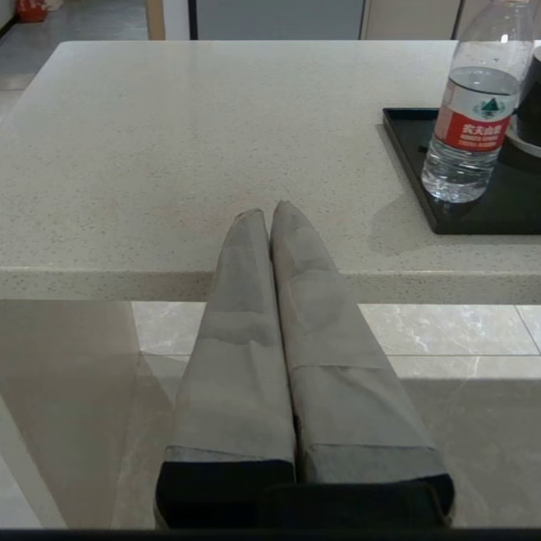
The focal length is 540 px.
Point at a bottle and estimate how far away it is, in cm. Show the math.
Pixel: (493, 50)
Edge pixels: (450, 72), (518, 92)
Size in pixels = sqrt((518 - 450)**2 + (92 - 72)**2) = 71 px
Actual size ~ 6.0 cm
Distance = focal length * actual size / size in pixels = 540 * 6.0 / 71 = 45.6 cm
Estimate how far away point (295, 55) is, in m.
0.880
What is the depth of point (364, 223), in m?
0.527
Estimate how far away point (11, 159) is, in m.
0.619
